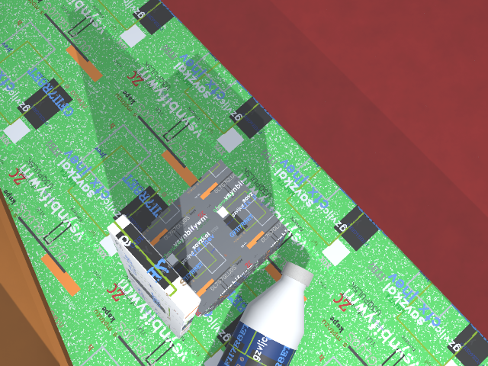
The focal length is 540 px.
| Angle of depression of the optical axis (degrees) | 79 |
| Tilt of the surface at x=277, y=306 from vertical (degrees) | 62 |
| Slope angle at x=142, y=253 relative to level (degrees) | 12 |
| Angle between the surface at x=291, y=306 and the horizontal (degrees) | 33 |
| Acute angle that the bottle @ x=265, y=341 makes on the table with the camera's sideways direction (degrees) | 63 |
